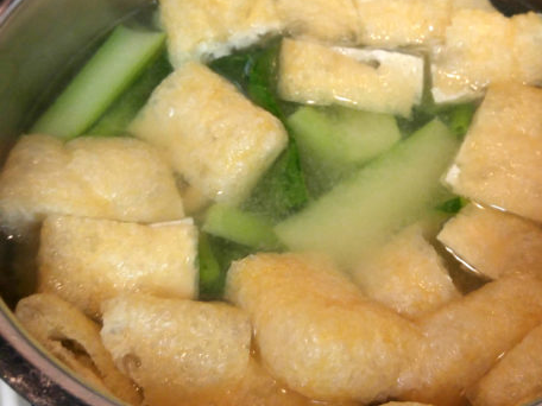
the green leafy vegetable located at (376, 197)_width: 20 mm
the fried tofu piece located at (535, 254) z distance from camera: 360 mm
